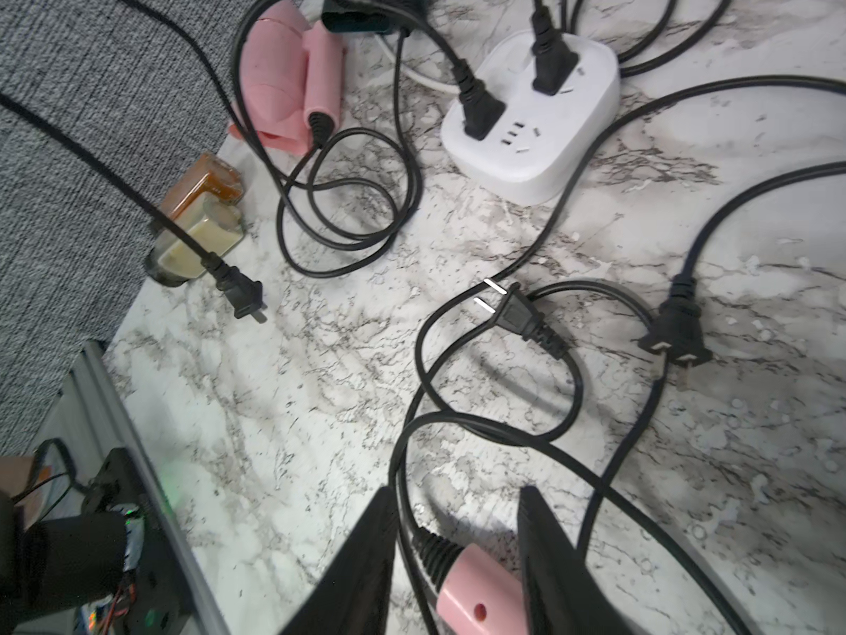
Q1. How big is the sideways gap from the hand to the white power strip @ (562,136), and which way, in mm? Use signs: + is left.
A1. -60

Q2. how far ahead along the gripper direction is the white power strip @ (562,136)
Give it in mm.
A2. 168

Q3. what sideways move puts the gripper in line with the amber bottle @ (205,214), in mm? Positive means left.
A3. +258

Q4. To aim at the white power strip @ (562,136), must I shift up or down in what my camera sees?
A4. up

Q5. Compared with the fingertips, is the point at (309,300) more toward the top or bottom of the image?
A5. top

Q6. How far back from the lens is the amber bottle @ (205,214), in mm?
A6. 360

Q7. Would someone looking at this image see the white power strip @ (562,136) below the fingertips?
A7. no

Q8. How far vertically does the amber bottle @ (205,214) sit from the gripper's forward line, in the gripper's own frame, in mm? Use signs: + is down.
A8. -6

